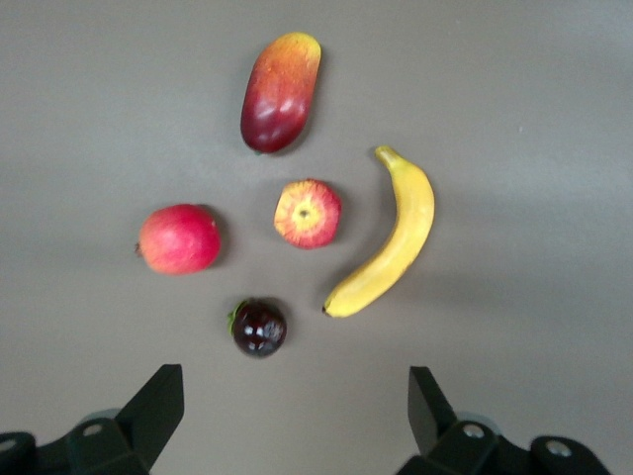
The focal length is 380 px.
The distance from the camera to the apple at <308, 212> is 37 cm.
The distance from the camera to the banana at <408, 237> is 39 cm.
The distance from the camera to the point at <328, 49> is 40 cm.
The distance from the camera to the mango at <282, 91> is 36 cm.
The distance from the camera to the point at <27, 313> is 47 cm.
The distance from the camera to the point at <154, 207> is 44 cm.
